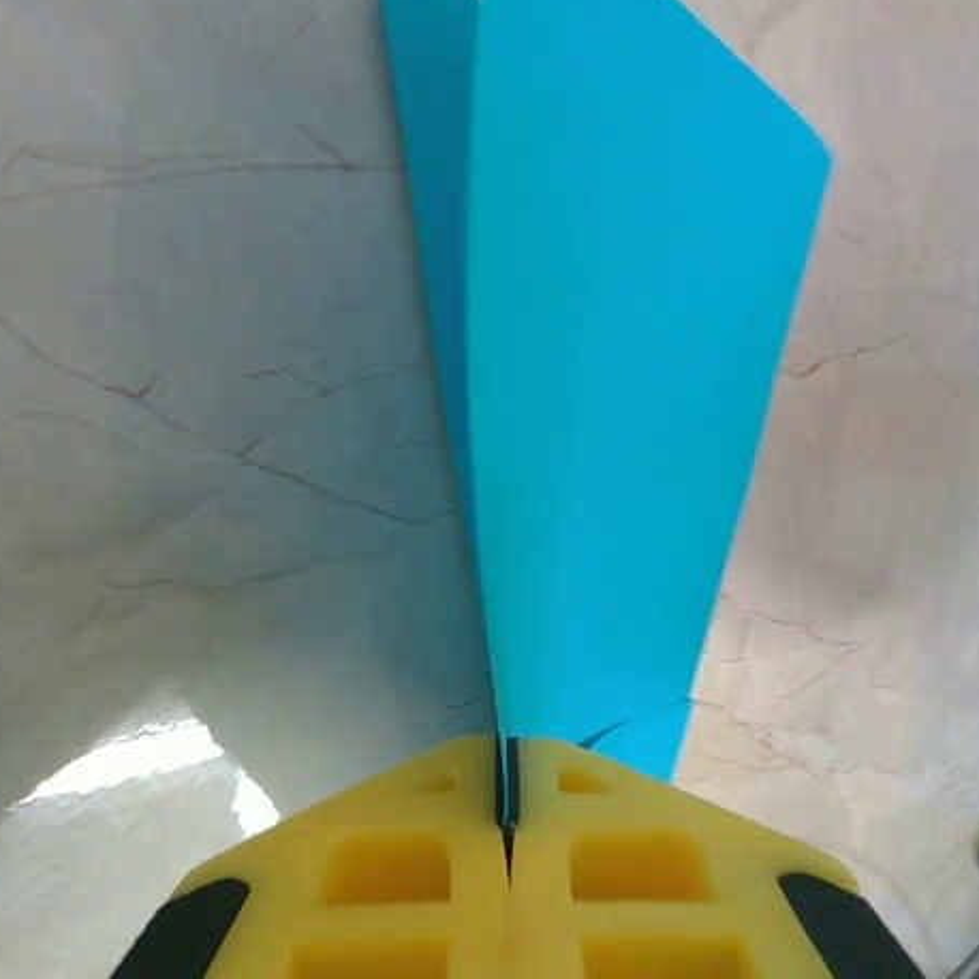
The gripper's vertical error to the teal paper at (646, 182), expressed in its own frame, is 55mm up.
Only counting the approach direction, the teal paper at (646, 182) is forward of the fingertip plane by 67mm.
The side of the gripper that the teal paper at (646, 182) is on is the right.
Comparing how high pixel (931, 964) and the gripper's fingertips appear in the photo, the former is lower.
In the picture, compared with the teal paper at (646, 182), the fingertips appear lower.
